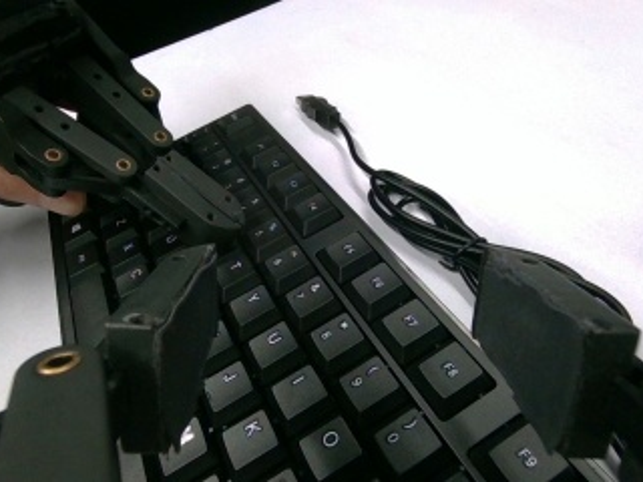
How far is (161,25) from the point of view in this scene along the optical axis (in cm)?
44.2

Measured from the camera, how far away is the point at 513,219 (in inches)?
7.47

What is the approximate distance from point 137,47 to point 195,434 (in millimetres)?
442

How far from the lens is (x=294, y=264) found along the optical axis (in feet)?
0.541

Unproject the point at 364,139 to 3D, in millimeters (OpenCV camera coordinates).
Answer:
(24, -57, 246)

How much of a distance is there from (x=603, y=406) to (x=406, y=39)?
30.0 centimetres

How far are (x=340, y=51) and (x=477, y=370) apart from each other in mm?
264

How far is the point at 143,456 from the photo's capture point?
122mm

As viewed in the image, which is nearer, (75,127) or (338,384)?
(338,384)

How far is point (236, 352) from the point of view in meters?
0.147

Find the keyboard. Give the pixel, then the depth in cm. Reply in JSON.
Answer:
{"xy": [320, 340], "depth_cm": 14.2}

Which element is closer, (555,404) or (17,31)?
(555,404)

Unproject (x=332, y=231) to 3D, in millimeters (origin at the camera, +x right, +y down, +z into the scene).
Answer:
(4, -4, 177)

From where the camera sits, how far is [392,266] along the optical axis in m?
0.159

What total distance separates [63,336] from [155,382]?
0.134 meters

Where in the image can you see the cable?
(420, 221)

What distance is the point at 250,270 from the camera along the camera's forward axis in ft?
0.552

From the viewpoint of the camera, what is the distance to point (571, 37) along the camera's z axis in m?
0.279

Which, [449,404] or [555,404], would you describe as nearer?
[555,404]
